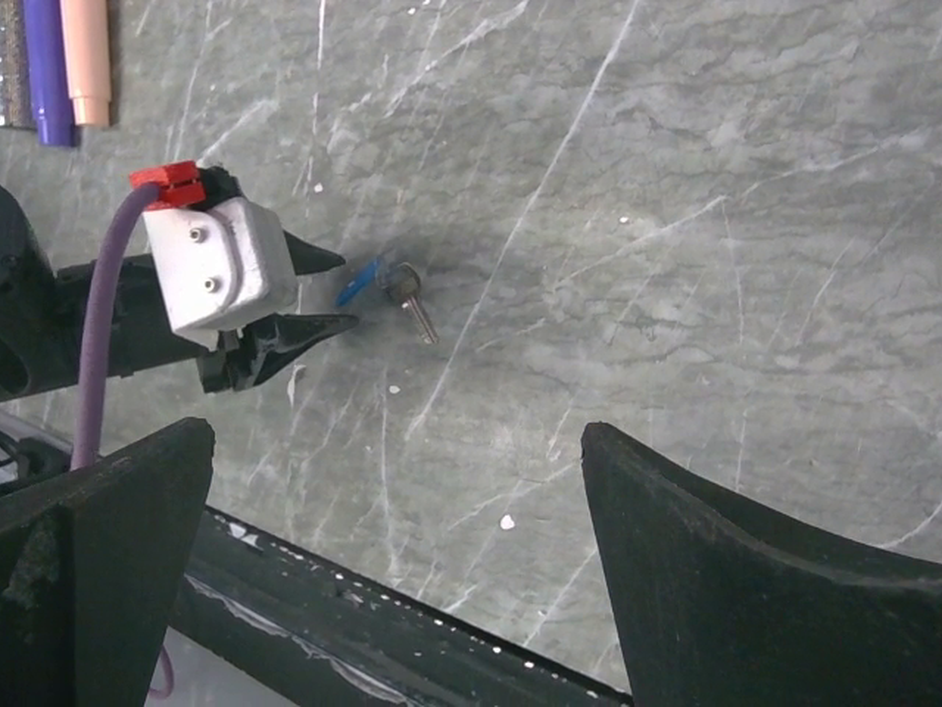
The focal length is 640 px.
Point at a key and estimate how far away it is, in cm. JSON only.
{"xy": [399, 279], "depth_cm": 39.5}
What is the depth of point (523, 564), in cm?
37.1
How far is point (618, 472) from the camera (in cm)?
12.1
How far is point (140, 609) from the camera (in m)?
0.112
